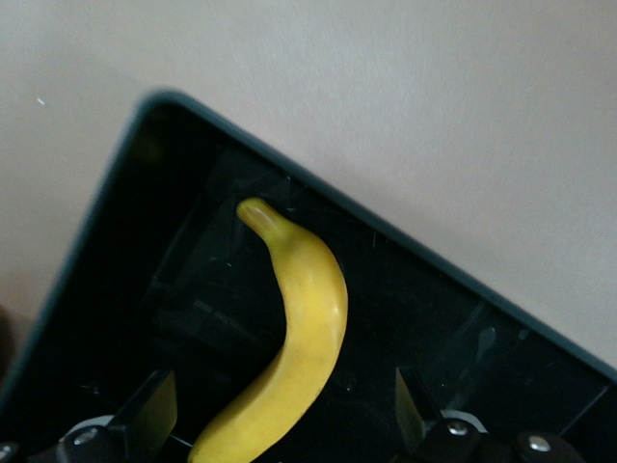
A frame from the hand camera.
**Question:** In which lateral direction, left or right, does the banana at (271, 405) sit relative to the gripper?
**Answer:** left

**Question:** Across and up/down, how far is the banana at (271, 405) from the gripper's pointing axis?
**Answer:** left 1.4cm and down 4.5cm

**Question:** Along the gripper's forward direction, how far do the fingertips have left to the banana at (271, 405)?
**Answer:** around 5.6cm

